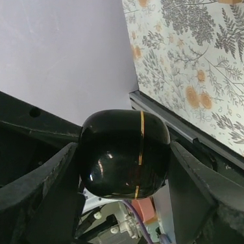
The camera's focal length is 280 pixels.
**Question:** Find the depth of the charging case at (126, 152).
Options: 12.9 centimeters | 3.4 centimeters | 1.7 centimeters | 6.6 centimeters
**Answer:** 12.9 centimeters

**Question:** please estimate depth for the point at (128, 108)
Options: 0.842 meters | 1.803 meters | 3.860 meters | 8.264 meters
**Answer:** 0.842 meters

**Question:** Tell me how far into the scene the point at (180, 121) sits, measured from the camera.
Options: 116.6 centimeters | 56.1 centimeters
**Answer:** 56.1 centimeters

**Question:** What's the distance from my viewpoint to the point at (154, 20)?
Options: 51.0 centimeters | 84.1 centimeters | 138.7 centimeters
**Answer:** 51.0 centimeters

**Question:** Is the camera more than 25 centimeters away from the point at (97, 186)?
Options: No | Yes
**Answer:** No

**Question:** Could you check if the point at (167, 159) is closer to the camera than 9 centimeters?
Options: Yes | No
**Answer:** No

